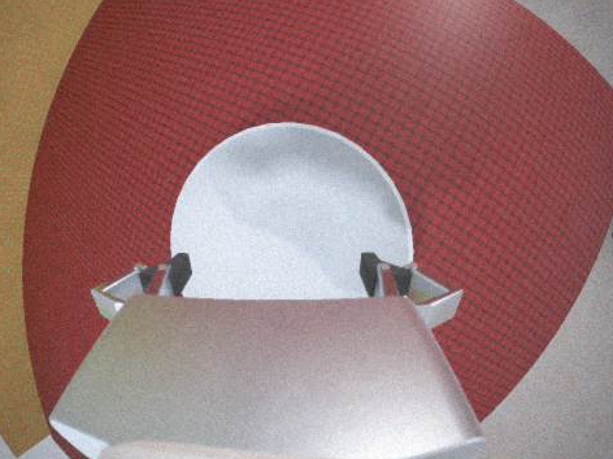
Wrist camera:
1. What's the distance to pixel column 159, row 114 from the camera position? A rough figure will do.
The distance from the camera to pixel column 159, row 114 is 239 mm.
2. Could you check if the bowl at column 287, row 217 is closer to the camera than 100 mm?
No.
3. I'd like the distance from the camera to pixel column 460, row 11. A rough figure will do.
The photo places pixel column 460, row 11 at a depth of 171 mm.
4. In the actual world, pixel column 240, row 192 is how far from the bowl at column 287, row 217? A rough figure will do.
The distance separating pixel column 240, row 192 and the bowl at column 287, row 217 is roughly 44 mm.
